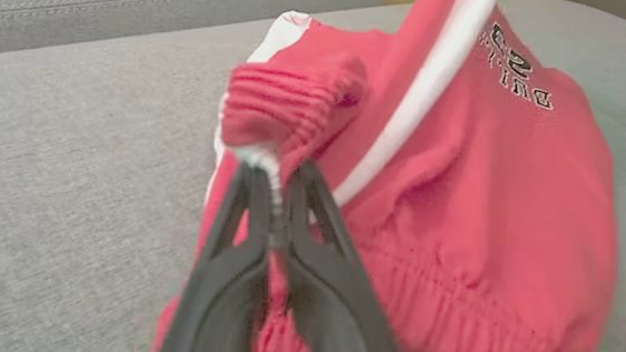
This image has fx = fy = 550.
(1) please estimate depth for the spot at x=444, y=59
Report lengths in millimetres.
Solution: 178 mm.
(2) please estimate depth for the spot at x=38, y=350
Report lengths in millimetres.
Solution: 151 mm.
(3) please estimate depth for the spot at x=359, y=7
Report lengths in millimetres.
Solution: 651 mm.
